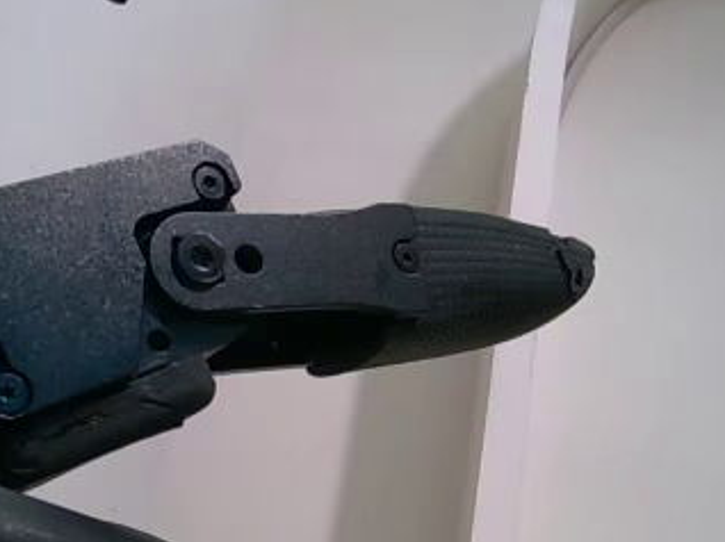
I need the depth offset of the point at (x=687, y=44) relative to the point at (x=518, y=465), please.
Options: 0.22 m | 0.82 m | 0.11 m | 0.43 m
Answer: 0.43 m
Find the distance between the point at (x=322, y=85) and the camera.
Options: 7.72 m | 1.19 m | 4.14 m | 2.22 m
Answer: 1.19 m
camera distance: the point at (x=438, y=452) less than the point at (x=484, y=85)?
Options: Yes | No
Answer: Yes
